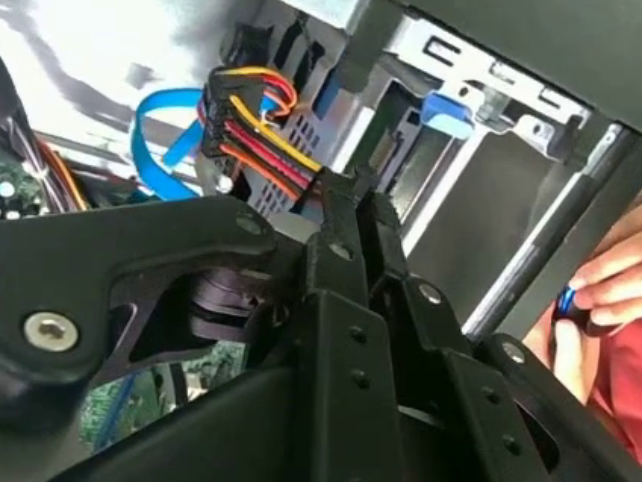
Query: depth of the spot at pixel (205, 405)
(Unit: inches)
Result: 3 in
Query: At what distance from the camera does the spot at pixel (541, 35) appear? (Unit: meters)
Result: 0.17 m
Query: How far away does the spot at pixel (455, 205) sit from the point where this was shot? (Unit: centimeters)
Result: 29 cm
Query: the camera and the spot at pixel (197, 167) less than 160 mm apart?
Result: nope
